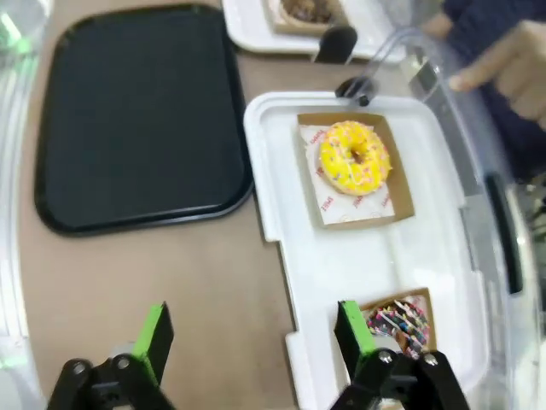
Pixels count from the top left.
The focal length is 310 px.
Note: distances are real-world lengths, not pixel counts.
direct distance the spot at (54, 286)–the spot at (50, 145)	17 cm.
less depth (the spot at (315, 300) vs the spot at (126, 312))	The spot at (126, 312).
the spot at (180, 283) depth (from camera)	31 cm.
